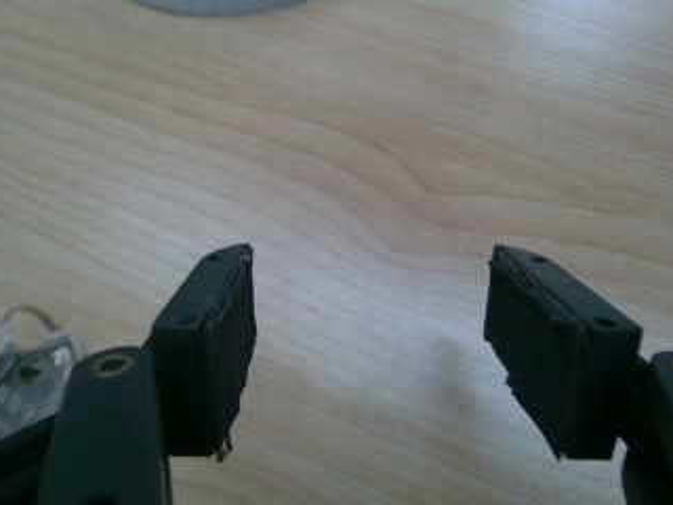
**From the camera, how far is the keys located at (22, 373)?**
About 13.7 cm.

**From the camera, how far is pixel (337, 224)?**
About 15.3 cm.

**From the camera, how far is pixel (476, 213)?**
About 15.1 cm.

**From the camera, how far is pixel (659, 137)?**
About 15.9 cm.

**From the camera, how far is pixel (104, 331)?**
About 14.4 cm.

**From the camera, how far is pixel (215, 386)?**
About 7.1 cm.

